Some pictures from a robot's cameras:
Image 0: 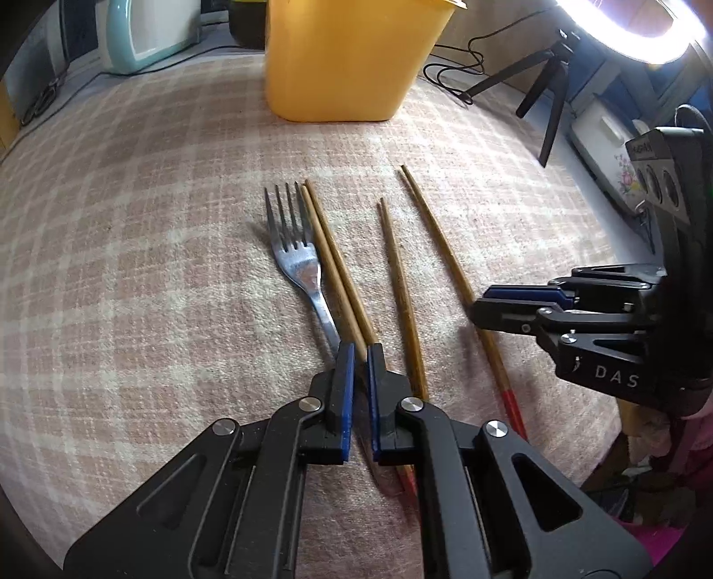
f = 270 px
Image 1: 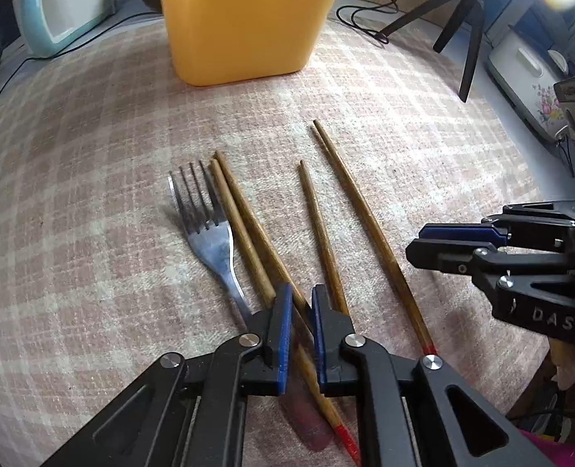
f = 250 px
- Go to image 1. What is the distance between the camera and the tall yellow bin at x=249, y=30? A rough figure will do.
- Approximately 129 mm
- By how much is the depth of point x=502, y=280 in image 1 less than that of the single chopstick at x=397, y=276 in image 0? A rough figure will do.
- 84 mm
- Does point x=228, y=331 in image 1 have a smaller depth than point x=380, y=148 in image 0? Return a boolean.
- True
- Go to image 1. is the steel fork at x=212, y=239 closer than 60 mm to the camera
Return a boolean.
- False
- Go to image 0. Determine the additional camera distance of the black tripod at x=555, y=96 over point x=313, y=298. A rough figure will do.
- Approximately 83 mm
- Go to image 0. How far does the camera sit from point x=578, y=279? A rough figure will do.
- Approximately 131 mm
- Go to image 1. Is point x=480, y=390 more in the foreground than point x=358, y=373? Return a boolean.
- False
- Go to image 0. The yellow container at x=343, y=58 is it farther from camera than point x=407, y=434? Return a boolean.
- True
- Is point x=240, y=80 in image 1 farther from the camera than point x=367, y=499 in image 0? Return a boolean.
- True
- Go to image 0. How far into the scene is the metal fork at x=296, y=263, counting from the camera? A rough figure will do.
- Approximately 145 mm
